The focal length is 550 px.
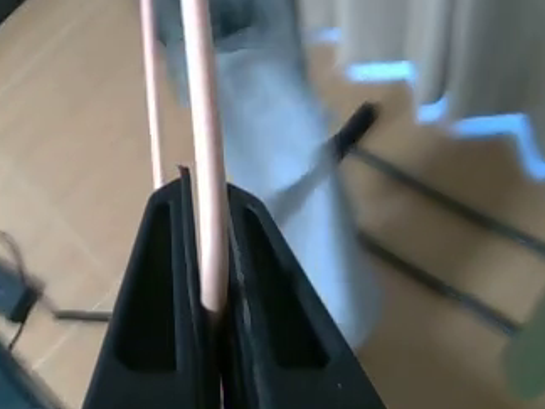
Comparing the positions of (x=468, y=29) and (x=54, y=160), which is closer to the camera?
(x=468, y=29)

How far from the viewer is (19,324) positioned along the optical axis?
1201mm

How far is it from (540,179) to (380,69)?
377 mm

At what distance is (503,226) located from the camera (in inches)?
42.92

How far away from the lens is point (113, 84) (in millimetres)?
1422

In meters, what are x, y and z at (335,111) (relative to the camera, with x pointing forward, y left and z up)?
(1.268, -0.132, 0.204)

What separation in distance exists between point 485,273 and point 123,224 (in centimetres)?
75.6

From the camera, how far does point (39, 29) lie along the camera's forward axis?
5.151ft

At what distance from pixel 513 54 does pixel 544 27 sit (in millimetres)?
75

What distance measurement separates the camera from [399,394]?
3.272 feet

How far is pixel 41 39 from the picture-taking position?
155.3 cm

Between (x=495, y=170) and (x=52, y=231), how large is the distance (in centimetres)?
98.3

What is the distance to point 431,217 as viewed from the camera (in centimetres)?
112.4

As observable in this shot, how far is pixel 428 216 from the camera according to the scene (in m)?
1.13

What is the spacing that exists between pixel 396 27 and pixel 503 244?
45.1cm

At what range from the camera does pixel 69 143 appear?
138.7 centimetres

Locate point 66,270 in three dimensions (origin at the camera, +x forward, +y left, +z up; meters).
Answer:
(1.247, 0.494, -0.158)

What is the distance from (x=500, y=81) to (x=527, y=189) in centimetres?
20.4

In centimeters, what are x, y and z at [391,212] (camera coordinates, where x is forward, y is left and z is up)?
(114.2, -22.6, -1.7)
